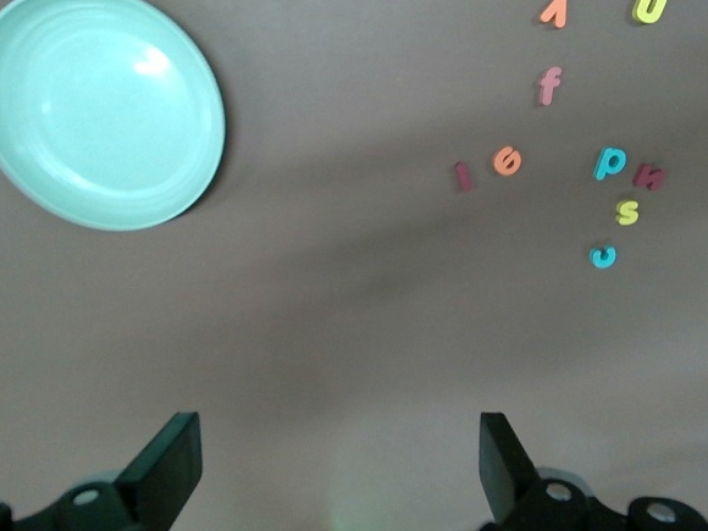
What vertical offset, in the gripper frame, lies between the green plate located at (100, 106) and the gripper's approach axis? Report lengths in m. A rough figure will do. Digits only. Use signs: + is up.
0.16
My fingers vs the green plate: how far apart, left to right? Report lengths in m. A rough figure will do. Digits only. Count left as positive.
0.22
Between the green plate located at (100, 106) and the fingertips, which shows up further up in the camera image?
the green plate located at (100, 106)
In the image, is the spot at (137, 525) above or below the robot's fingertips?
below
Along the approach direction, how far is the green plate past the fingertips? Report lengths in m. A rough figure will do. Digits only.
0.26
